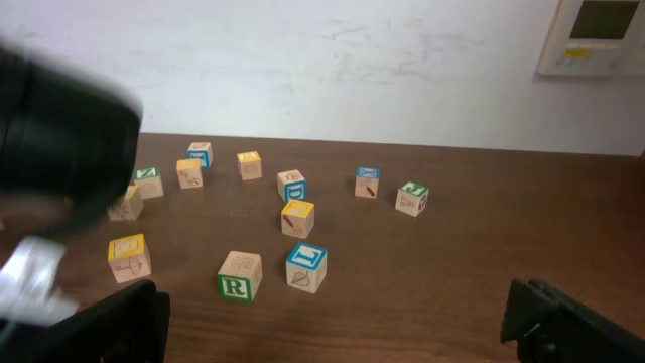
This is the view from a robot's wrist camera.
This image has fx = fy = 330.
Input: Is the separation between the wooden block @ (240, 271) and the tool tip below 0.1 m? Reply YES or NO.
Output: NO
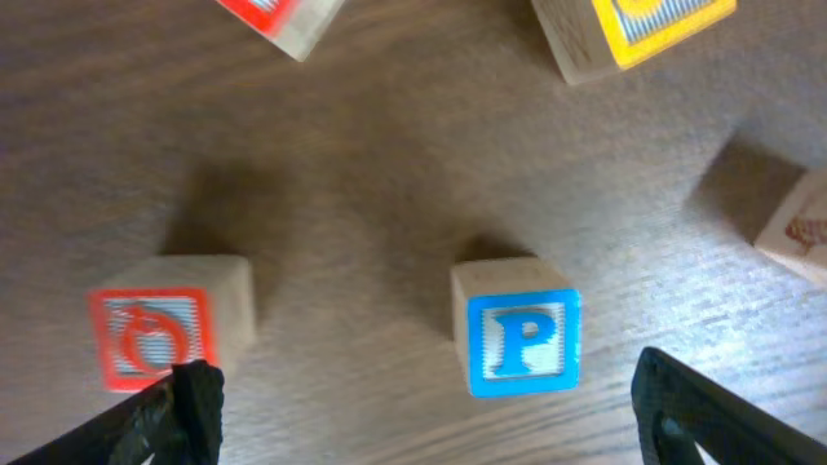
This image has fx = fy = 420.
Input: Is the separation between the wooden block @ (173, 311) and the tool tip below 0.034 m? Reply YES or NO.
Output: NO
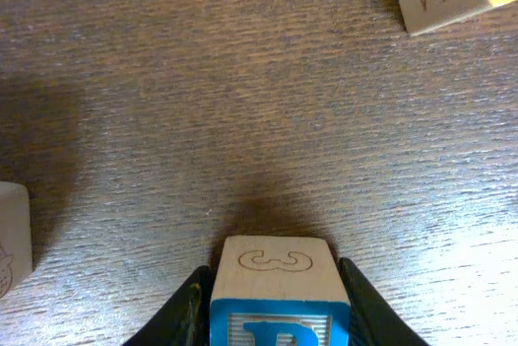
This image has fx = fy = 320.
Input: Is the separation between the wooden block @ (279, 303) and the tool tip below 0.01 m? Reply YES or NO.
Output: NO
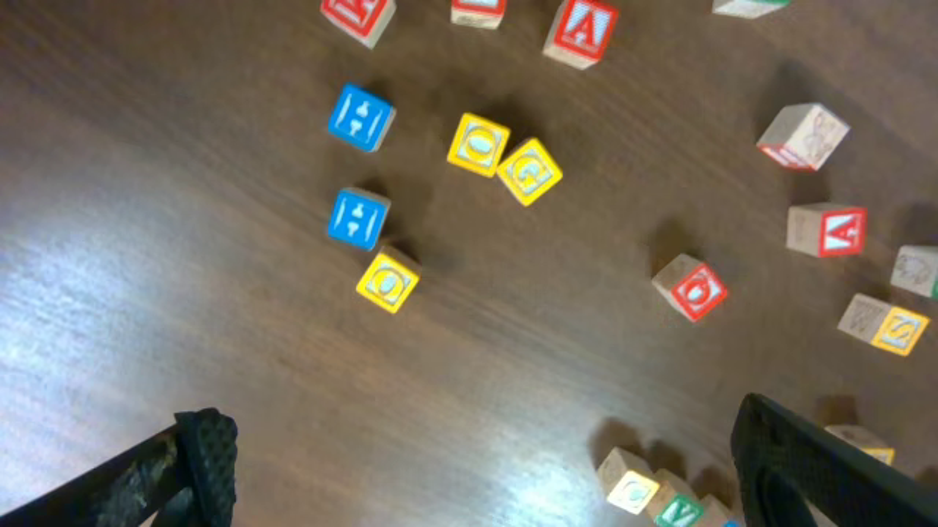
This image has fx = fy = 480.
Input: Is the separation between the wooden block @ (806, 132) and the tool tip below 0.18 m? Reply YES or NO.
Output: NO
